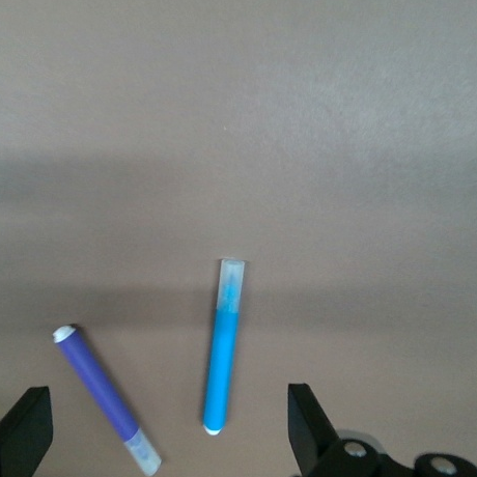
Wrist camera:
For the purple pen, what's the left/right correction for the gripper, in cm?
5.5 cm left, roughly.
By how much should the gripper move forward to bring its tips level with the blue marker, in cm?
Roughly 11.2 cm.
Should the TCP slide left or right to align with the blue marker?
Right.
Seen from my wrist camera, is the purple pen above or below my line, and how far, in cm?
I'd say 6.0 cm down.
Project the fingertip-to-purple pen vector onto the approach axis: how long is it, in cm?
11.7 cm or so.
